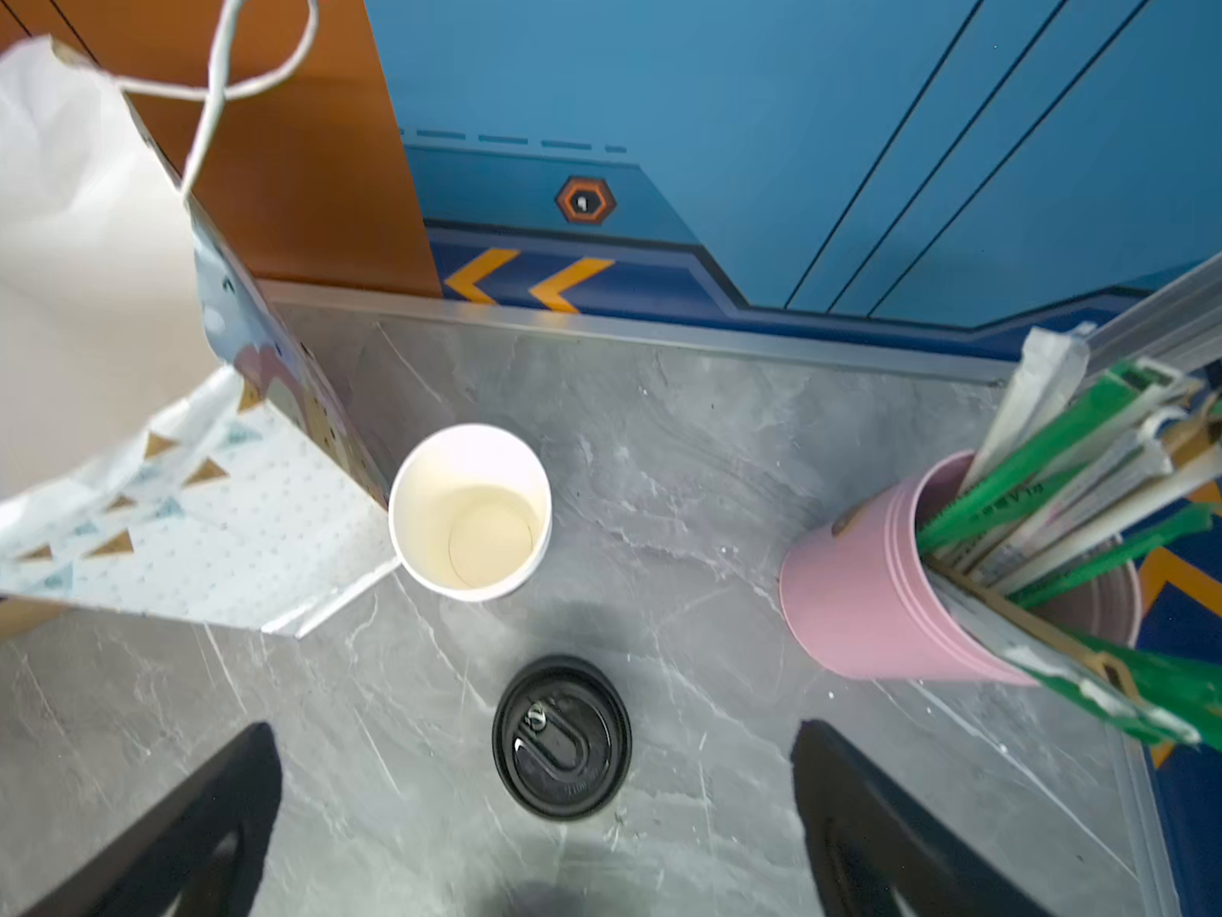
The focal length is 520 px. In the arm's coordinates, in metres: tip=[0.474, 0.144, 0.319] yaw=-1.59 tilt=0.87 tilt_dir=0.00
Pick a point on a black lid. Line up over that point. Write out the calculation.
Black lid: pixel (560, 713)
Spot straight below the gripper: (550, 708)
Error right in the image ≈ 0.006 m
Error up in the image ≈ -0.003 m
Image right, in the arm's axes = (cos(yaw), sin(yaw)) = (cos(-1.59), sin(-1.59)) = (-0.019, -1.000)
Image up, in the arm's axes = (-sin(yaw), cos(yaw)) = (1.000, -0.019)
Move = error right × image right + error up × image up = 0.006 × (-0.019, -1.000) + (-0.003) × (1.000, -0.019) = (-0.003, -0.006) m
Goal = tip + move = (0.474, 0.144) + (-0.003, -0.006) = (0.471, 0.138) m
Length of the move = √((-0.003)² + (-0.006)²) = 0.007 m
Lined up before moving (within 0.02 m)? 0.007 < 0.02, so yes
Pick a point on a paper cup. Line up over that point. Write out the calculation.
Paper cup: pixel (472, 494)
Spot straight below the gripper: (550, 708)
Error right in the image ≈ -0.050 m
Error up in the image ≈ 0.119 m
Image right, in the arm's axes = (cos(yaw), sin(yaw)) = (cos(-1.59), sin(-1.59)) = (-0.019, -1.000)
Image up, in the arm's axes = (-sin(yaw), cos(yaw)) = (1.000, -0.019)
Move = error right × image right + error up × image up = -0.050 × (-0.019, -1.000) + 0.119 × (1.000, -0.019) = (0.120, 0.048) m
Goal = tip + move = (0.474, 0.144) + (0.120, 0.048) = (0.594, 0.192) m
Length of the move = √(0.120² + 0.048²) = 0.129 m
Lined up before moving (within 0.02 m)? 0.129 ≥ 0.02, so no
